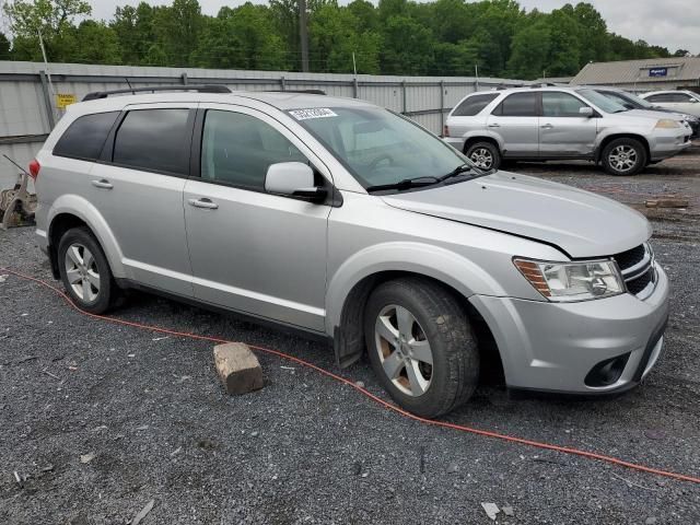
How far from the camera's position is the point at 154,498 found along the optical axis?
2.62 meters

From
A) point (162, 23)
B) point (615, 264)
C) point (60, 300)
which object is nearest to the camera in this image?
point (615, 264)

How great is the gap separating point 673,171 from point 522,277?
11.3 m

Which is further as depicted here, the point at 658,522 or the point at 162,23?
the point at 162,23

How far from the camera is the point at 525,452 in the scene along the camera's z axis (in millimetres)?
2838

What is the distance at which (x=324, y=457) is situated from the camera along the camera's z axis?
9.37ft

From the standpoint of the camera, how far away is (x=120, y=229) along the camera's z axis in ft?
14.2

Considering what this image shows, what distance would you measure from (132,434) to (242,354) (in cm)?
78

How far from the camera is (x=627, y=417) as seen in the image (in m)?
3.07

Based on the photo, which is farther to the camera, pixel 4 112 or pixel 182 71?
pixel 182 71

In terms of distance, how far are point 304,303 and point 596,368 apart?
1.63m

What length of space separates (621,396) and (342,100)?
2684 millimetres

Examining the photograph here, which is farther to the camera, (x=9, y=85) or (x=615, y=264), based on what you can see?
(x=9, y=85)

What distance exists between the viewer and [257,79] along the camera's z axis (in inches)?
588

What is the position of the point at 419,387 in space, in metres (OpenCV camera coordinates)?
(0.37, 0.67, 3.07)

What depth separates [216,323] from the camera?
464cm

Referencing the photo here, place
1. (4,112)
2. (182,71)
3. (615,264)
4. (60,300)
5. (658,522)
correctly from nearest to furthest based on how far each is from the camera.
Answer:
(658,522), (615,264), (60,300), (4,112), (182,71)

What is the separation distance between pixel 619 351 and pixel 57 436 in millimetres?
2931

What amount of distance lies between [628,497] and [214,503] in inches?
70.9

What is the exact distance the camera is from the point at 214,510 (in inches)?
99.4

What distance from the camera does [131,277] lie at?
4422mm

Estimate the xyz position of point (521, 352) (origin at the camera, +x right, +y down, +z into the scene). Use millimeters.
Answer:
(815, 429, 2748)

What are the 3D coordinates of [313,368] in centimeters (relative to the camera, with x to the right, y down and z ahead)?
(-24, 69, 379)
